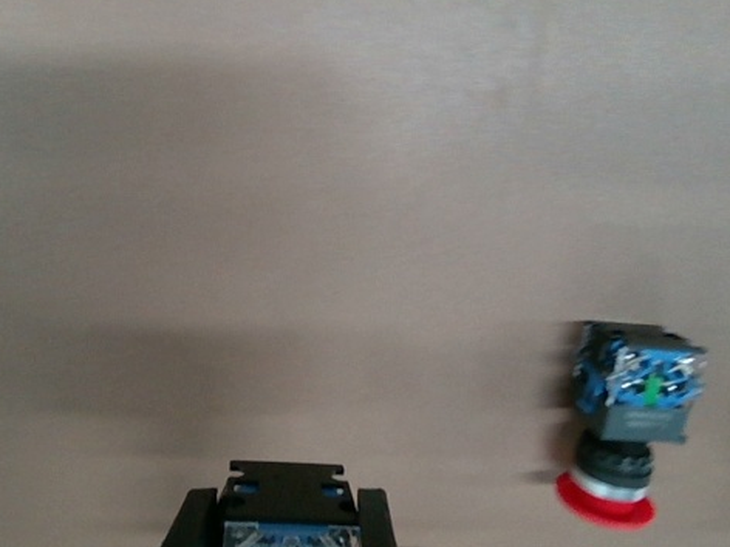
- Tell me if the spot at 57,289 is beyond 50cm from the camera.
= No
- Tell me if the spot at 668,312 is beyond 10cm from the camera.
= Yes
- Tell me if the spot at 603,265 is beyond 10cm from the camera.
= Yes
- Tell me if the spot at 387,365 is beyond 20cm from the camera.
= Yes
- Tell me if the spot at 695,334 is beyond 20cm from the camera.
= Yes
